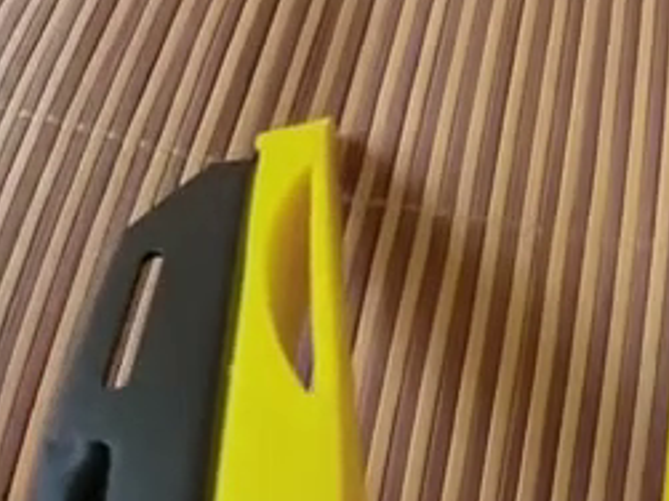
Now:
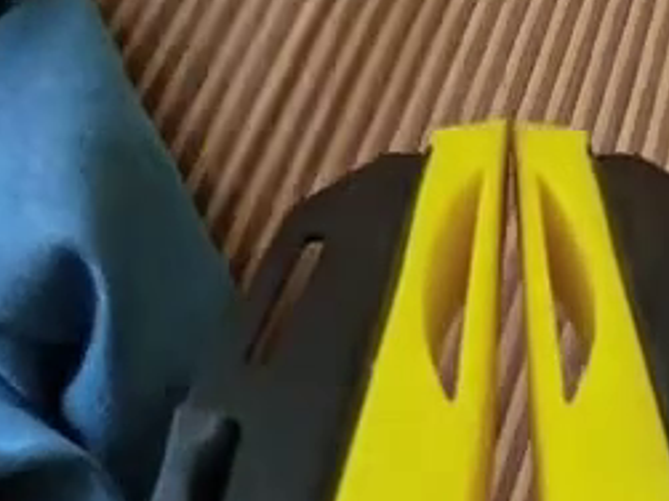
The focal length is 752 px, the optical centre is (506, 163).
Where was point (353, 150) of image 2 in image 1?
[342, 94]
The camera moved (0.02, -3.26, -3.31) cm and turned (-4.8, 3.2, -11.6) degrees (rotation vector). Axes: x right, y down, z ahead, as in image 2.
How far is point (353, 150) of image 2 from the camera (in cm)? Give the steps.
Match in image 1: (342, 94)
Lens distortion: small
With the camera's turn undone = (342, 94) rotated by (4.8, -3.2, 11.6) degrees = (319, -8)
Parallax in y = -8 - 150 = -158 px
Pixels from centre = -8 - 163 = -171 px
Depth = (focal length * move down - pixels from centre * move ahead) / parallax = (752 * (-3.26) - (-171) * (-3.31)) / (-158) = (-2451.52 - 566.01) / (-158) = -3017.53 / (-158) = 19.1 cm
